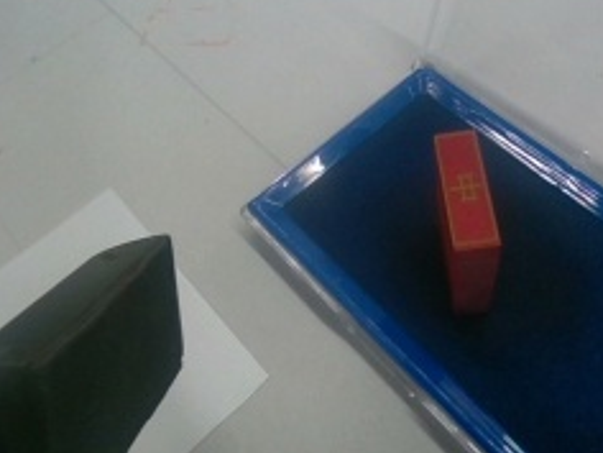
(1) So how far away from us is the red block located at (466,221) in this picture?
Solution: 119 mm
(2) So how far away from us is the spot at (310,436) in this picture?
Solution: 162 mm
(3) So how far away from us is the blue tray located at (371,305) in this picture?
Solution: 160 mm
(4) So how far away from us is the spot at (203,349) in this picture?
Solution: 183 mm
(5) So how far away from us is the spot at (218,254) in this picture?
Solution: 200 mm
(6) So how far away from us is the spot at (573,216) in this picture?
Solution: 158 mm
